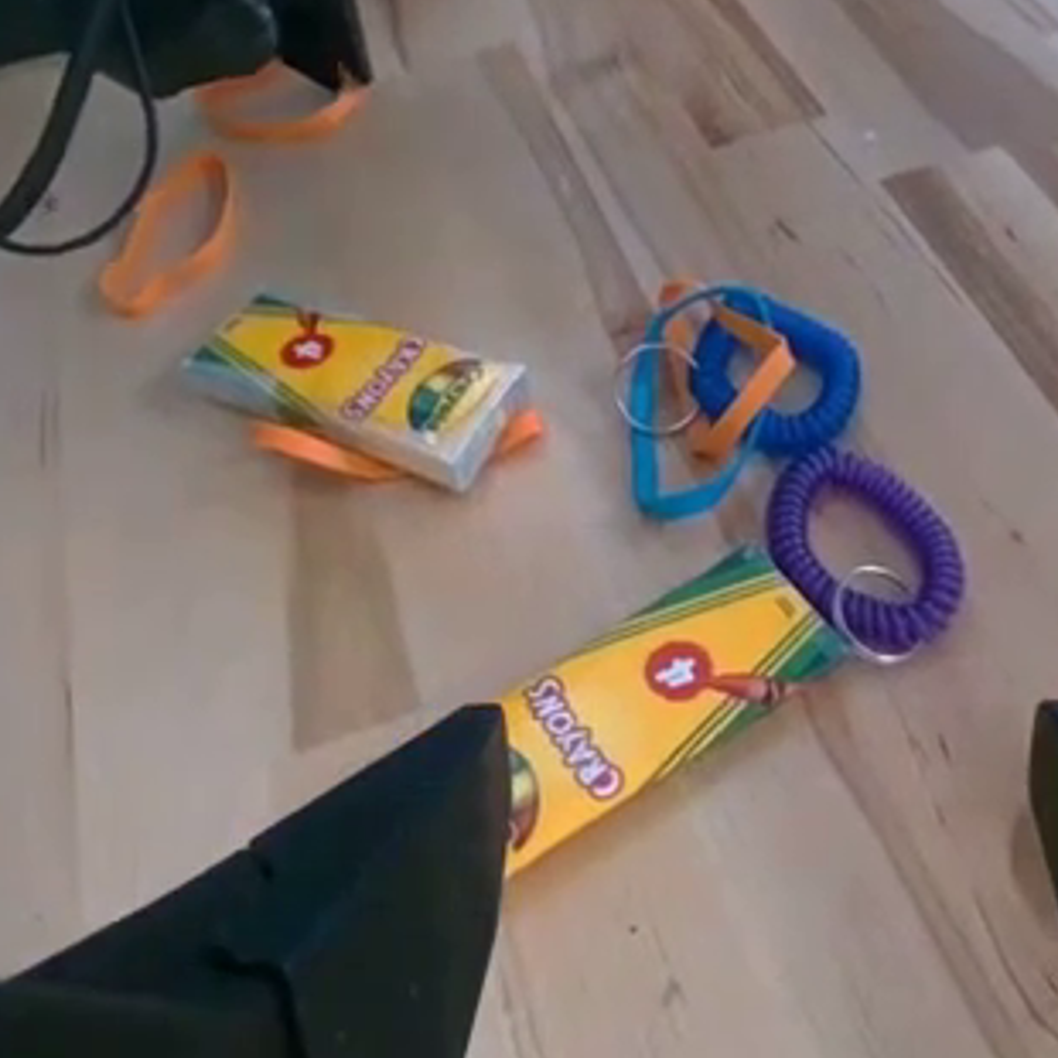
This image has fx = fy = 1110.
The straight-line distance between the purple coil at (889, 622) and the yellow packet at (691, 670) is 4.9cm.
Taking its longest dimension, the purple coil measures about 5.9cm.
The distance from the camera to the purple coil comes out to 26.1cm.
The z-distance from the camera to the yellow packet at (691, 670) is 25.0cm.
